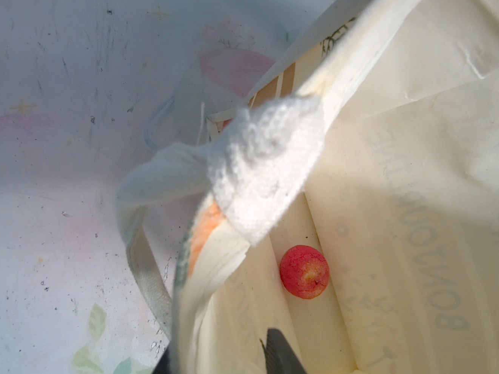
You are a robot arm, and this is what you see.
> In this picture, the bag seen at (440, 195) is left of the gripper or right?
Right, I think.
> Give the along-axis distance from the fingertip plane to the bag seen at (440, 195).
About 131 mm, forward only.
